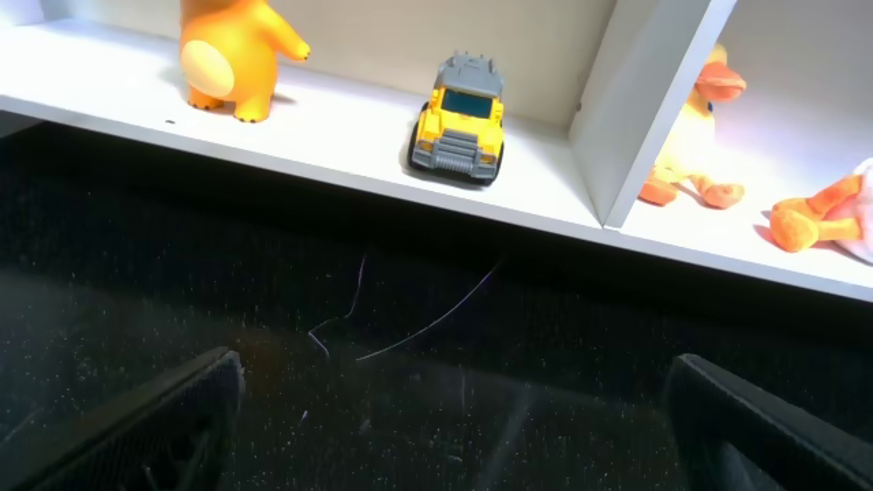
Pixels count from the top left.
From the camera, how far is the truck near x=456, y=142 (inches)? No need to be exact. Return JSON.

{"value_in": 11}

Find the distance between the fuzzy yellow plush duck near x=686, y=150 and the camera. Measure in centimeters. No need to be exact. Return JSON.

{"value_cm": 34}

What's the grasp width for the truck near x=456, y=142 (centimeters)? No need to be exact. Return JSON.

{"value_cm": 5}

